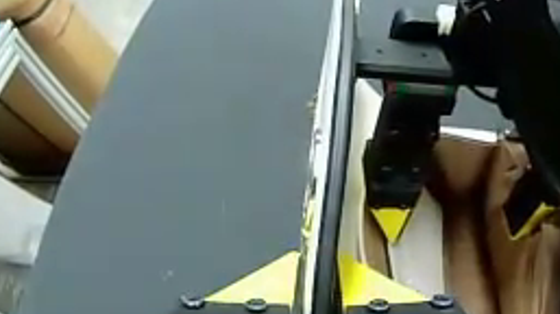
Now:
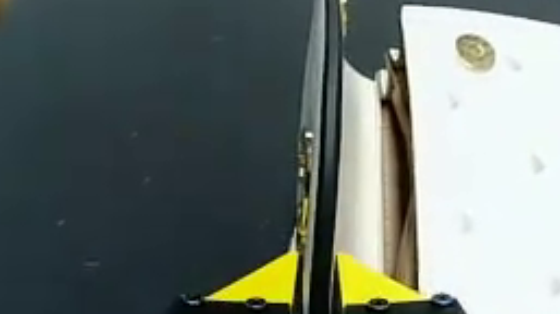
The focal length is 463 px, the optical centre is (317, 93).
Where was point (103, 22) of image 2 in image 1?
[190, 111]
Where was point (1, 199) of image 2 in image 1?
[120, 256]
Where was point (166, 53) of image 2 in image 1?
[244, 138]
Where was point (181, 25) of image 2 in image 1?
[254, 113]
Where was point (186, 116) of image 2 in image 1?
[262, 190]
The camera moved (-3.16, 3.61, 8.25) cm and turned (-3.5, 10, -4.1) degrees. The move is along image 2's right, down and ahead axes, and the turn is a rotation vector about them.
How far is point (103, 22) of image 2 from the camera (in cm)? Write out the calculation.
In image 1: (190, 111)
Lens distortion: too large to triangulate
Depth ≈ 33.7 cm
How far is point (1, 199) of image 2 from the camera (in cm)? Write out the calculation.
In image 1: (120, 256)
Lens distortion: too large to triangulate
Depth ≈ 24.4 cm
